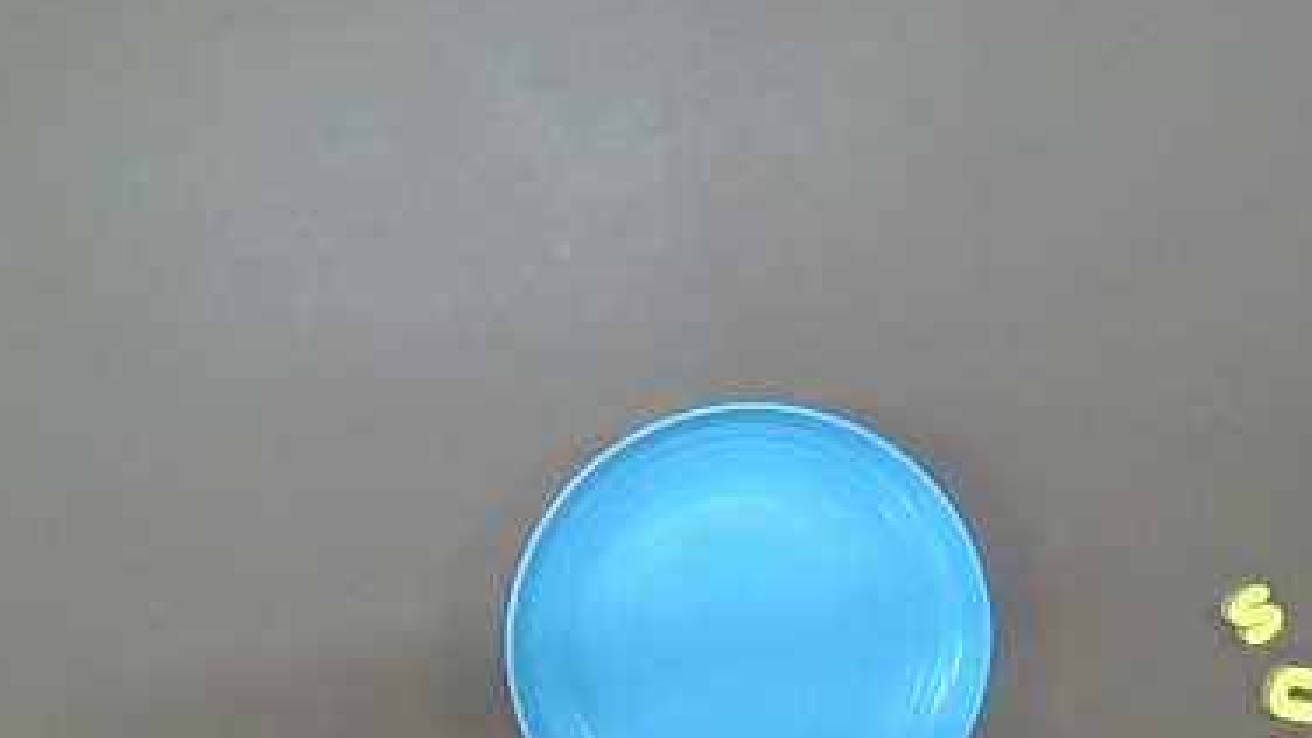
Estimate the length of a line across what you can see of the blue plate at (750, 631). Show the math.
True size ~ 19.5 cm
Edge pixels: (509, 640), (988, 640)
Size in the image = 988 - 509 = 479 px
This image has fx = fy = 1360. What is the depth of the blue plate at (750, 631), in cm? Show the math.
Distance = focal length * true size / size in the image = 1360 * 19.5 / 479 = 55.4 cm
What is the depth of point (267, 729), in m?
0.575
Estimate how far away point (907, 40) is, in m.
0.540
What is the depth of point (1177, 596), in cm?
57.5
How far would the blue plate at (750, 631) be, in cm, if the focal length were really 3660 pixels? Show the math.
Distance = focal length * true size / size in the image = 3660 * 19.5 / 479 = 149.0 cm
